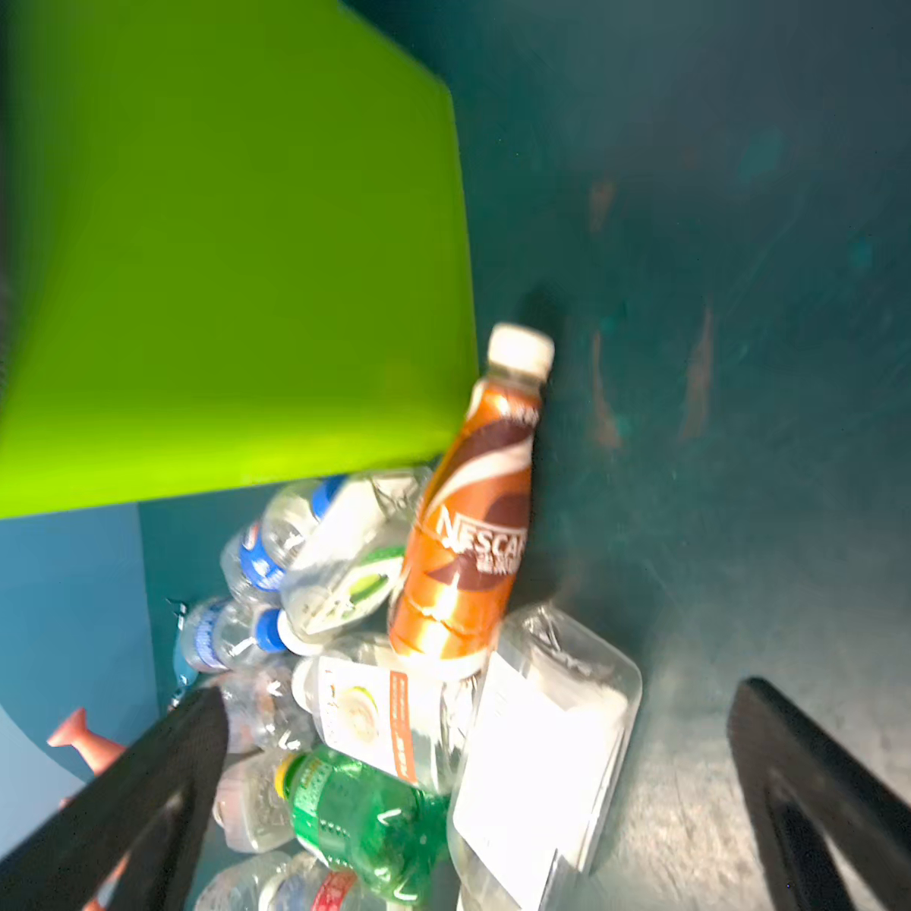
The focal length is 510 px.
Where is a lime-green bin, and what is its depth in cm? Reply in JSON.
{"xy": [243, 327], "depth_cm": 19.9}
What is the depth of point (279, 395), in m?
0.21
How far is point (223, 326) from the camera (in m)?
0.19
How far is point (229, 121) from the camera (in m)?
0.20
